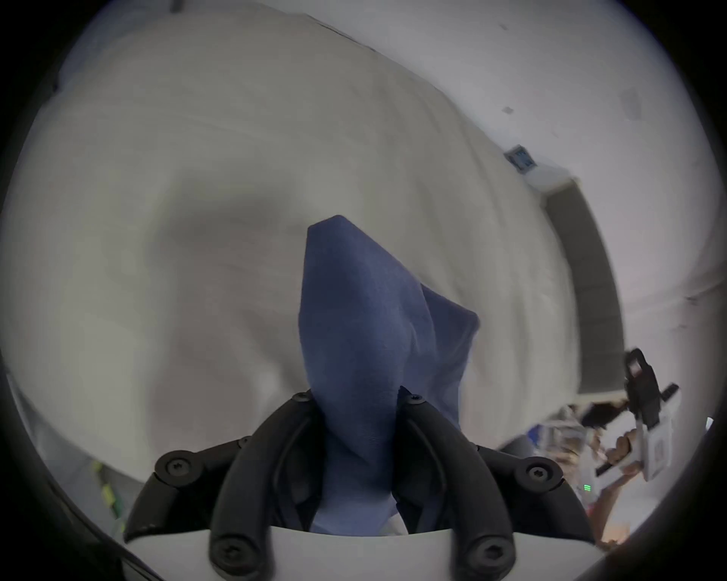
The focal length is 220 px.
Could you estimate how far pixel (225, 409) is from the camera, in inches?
Looks like 4.5 inches.
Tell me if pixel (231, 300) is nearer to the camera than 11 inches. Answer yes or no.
Yes.
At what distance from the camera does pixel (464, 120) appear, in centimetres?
That's 56.2 centimetres.
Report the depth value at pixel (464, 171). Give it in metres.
It's roughly 0.360 metres from the lens.
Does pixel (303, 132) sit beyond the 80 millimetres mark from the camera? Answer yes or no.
Yes.
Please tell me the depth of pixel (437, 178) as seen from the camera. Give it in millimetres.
I'd estimate 294 millimetres.
